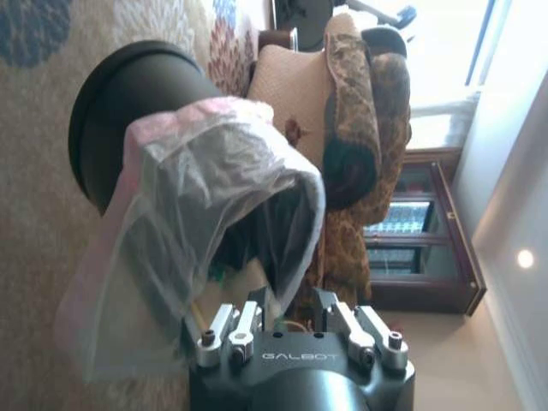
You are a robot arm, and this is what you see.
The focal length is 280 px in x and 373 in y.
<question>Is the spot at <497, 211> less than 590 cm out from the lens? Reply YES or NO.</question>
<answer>YES.</answer>
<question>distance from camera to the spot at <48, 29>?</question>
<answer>44 cm.</answer>
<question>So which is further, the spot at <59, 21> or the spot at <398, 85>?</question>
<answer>The spot at <398, 85>.</answer>
